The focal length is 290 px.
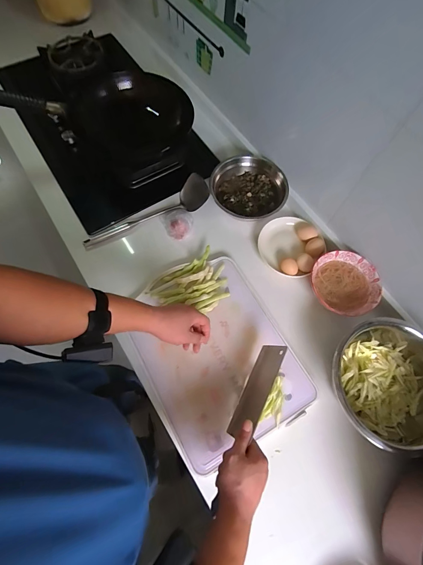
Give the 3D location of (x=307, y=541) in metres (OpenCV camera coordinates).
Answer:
(0.187, 0.502, 0.555)

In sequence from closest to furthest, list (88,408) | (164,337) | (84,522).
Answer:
(84,522) → (88,408) → (164,337)

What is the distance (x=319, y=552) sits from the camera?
21.55 inches

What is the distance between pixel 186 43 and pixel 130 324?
91.0 centimetres

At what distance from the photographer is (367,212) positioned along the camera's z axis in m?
0.900

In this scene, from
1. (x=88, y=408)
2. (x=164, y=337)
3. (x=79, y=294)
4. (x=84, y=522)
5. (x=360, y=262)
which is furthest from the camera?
(x=360, y=262)

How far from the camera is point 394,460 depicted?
1.879ft

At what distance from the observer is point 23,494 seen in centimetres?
22.9

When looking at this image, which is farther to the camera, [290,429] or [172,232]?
[172,232]

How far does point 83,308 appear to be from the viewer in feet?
1.383

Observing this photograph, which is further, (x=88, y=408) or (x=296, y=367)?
(x=296, y=367)

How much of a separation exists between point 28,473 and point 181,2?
1.131 m

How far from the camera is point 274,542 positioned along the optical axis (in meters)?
0.556

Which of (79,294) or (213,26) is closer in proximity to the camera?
(79,294)

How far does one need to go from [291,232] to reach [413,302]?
0.443 meters

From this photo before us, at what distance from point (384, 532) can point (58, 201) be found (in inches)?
42.54

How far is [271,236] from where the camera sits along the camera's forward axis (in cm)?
78.9

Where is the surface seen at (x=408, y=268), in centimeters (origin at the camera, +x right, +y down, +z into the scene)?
(60.7, -4.4, 88.2)

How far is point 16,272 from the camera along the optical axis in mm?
366

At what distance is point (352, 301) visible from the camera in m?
0.692

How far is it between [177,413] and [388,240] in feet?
2.643

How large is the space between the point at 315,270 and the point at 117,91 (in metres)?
0.748

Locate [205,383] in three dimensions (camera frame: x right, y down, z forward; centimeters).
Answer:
(-1.3, 22.5, 64.0)
